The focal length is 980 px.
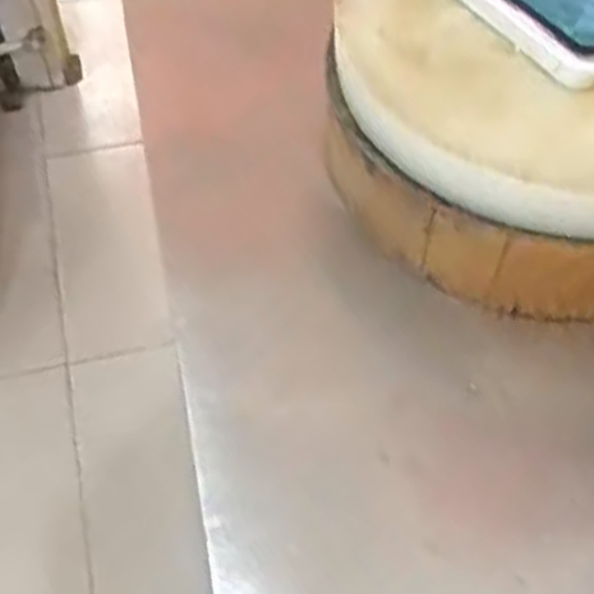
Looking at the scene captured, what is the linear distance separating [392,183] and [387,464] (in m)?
0.20

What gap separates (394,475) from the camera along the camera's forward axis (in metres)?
0.65

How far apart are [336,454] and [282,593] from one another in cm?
10.8

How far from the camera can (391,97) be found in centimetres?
68.8

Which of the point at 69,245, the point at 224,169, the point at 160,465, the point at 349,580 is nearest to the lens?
the point at 349,580

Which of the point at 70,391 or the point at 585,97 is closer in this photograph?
the point at 585,97

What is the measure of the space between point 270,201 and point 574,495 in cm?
32.6

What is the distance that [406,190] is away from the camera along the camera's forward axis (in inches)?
26.97

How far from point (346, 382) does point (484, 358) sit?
0.335 ft

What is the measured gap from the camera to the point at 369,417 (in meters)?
0.68

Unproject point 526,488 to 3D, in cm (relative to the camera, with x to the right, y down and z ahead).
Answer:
(15.6, 13.0, 65.4)

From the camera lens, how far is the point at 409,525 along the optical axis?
63.1 centimetres

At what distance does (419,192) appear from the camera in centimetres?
67.6

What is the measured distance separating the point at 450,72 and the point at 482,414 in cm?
24.3

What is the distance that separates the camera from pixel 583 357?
0.70 m

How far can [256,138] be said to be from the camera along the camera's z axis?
2.641ft

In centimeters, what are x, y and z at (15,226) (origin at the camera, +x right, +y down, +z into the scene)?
(-47.6, -11.9, 169.0)

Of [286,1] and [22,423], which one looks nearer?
[286,1]

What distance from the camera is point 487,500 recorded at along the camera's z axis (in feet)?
2.13

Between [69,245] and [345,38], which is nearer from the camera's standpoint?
[345,38]

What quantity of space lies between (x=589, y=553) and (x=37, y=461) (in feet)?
3.84

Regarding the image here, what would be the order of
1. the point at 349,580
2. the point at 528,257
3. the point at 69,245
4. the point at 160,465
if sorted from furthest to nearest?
the point at 69,245, the point at 160,465, the point at 528,257, the point at 349,580

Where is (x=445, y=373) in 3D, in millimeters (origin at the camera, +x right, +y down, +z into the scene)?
(107, 55, 698)
